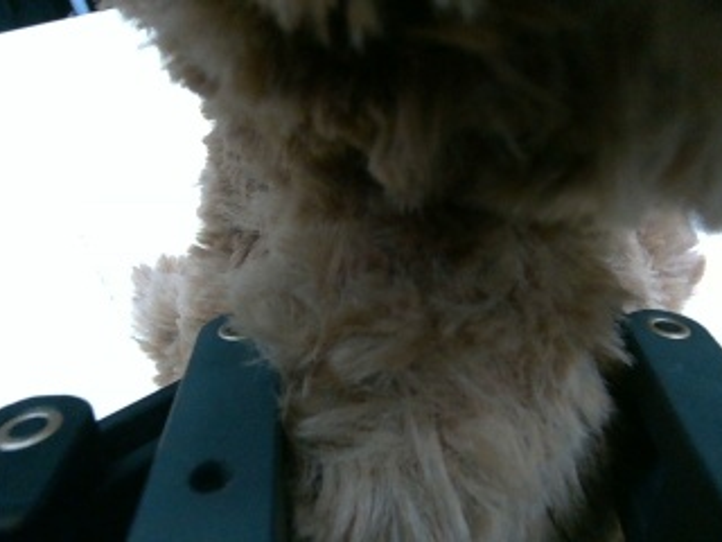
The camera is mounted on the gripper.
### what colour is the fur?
it's a light brown or tan colour.

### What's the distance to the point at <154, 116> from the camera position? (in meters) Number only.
0.30

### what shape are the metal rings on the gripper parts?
they're round, like little circles with a hole in the middle.

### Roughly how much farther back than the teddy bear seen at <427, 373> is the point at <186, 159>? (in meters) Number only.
0.20

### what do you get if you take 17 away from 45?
45 minus 17 is 28.

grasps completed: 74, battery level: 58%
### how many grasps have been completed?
74 grasps

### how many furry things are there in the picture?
just one

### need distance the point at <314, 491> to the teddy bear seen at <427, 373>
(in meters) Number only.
0.02

